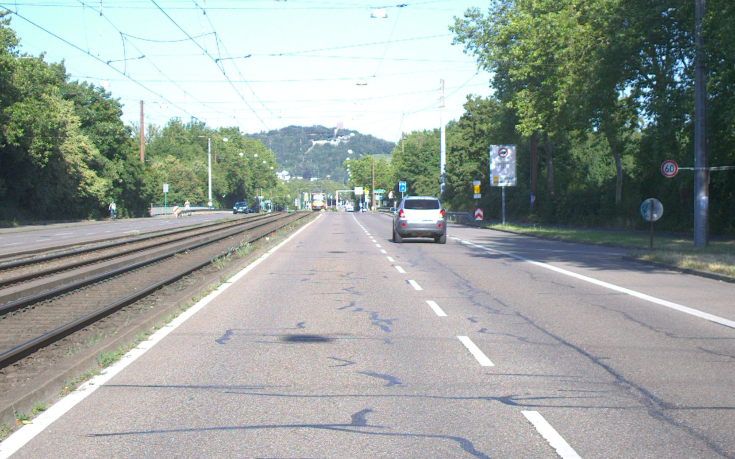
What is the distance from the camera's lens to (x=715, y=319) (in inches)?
776

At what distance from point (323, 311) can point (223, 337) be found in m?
4.01

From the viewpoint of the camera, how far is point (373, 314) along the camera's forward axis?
19.9 m

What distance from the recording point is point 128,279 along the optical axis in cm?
3024

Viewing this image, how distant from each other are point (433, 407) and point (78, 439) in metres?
2.89

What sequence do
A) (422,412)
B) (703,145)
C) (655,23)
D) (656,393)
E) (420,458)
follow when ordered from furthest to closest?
(703,145)
(655,23)
(656,393)
(422,412)
(420,458)

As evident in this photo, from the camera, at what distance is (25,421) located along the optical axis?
999cm

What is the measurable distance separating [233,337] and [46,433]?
21.9 feet

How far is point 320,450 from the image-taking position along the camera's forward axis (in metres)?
9.21

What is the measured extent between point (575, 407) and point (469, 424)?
1.23 meters

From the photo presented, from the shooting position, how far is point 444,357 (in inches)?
574

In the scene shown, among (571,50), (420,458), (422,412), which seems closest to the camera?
(420,458)

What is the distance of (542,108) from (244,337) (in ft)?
199

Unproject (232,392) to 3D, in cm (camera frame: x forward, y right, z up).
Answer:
(1183, -105, -127)

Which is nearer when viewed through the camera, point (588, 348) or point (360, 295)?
point (588, 348)

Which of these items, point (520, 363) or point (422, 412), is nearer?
point (422, 412)

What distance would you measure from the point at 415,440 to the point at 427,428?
0.46m

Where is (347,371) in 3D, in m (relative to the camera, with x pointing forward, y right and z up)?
(13.39, -0.18, -1.25)

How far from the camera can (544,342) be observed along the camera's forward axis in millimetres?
16331

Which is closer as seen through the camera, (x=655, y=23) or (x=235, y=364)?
(x=235, y=364)

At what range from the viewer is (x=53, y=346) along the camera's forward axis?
52.9 feet

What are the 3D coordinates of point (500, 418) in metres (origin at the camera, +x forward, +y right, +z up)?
(10.65, 0.93, -1.32)

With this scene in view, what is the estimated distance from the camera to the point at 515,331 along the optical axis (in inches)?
689
